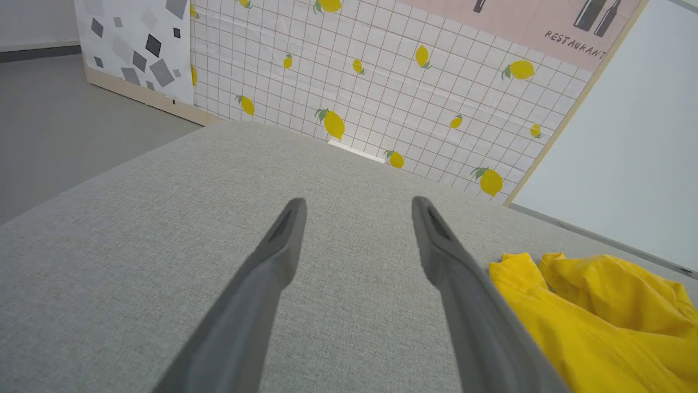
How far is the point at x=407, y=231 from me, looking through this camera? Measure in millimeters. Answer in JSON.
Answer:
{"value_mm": 304}
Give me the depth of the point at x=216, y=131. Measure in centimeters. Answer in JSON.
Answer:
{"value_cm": 40.5}
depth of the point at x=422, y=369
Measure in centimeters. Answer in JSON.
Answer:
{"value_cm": 18.8}
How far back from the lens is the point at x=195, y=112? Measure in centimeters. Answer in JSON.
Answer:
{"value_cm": 108.5}
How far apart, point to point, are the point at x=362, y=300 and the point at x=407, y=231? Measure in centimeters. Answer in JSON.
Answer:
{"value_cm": 11.0}
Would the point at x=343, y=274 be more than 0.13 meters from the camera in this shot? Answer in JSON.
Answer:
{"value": true}
